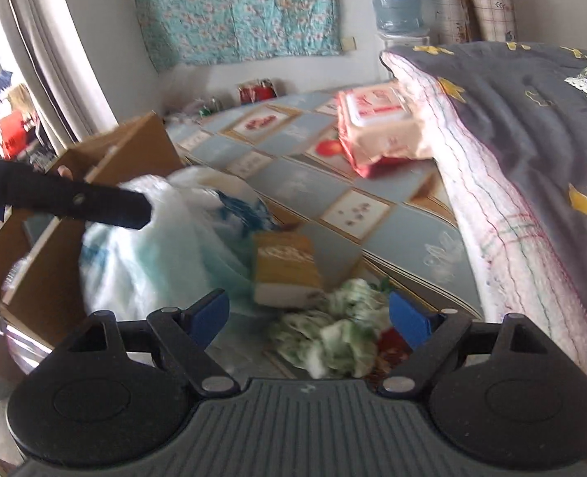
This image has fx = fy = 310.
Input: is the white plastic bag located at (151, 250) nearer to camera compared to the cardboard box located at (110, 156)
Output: Yes
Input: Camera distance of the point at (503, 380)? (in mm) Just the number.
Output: 51
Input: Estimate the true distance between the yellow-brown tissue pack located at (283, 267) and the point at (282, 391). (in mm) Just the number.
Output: 188
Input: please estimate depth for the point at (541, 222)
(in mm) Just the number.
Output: 177
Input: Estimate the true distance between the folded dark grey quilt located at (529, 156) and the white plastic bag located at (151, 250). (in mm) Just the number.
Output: 361
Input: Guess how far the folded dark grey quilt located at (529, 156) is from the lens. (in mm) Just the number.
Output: 236
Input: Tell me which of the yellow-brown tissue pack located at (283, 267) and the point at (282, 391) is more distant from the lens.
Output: yellow-brown tissue pack located at (283, 267)
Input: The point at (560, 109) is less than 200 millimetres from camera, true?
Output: No
